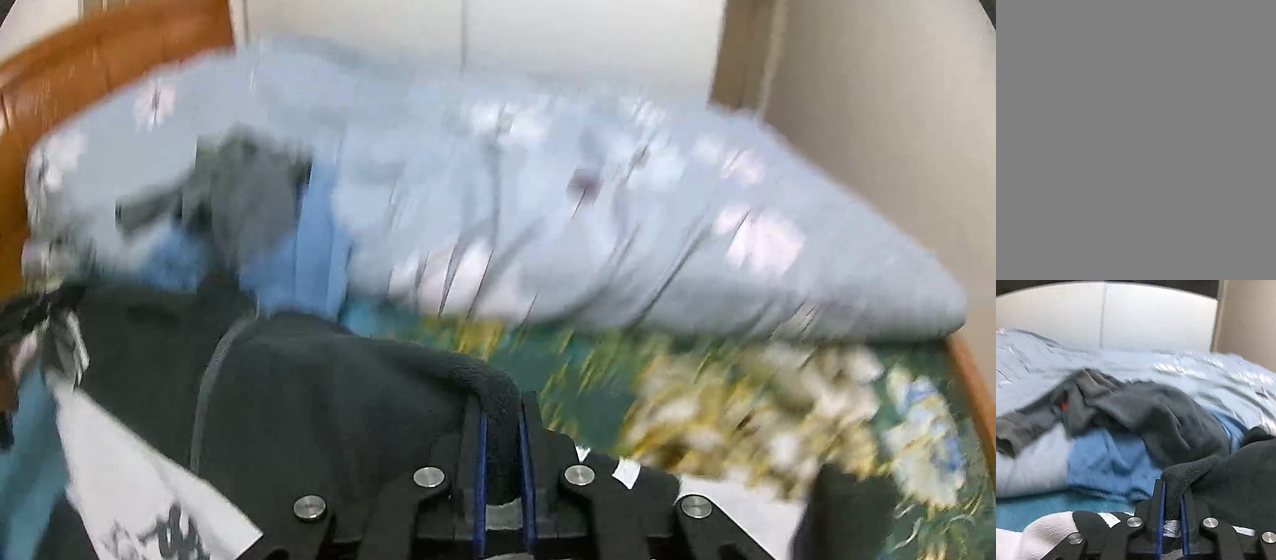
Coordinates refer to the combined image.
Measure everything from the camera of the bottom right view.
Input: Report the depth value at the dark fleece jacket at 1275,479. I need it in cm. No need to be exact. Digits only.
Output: 12
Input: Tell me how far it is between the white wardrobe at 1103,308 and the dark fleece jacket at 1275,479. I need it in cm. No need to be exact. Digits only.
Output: 150
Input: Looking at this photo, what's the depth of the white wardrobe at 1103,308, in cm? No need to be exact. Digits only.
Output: 126
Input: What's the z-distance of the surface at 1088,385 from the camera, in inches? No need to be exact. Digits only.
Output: 14
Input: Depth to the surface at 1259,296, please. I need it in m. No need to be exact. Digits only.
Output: 1.76
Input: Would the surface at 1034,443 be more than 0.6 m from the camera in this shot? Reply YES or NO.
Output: NO
